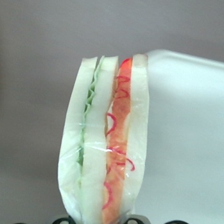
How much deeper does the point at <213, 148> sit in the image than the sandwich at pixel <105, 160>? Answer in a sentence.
How much farther the point at <213, 148> is than the sandwich at pixel <105, 160> from the camera: 16.4 cm.
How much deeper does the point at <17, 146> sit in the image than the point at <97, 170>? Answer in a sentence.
How much farther the point at <17, 146> is than the point at <97, 170> from the camera: 18.6 cm.
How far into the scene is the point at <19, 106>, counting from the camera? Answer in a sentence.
The distance from the camera to the point at <19, 106> is 29.4 cm.
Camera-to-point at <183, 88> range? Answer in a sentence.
The distance from the camera to the point at <183, 88> is 27.5 cm.
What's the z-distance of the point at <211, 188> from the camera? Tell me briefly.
The point at <211, 188> is at a depth of 29.9 cm.
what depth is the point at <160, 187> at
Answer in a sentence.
Along the camera's viewing axis, the point at <160, 187> is 30.5 cm out.
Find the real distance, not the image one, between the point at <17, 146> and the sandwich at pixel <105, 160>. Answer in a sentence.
The actual distance between the point at <17, 146> and the sandwich at pixel <105, 160> is close to 21.6 cm.
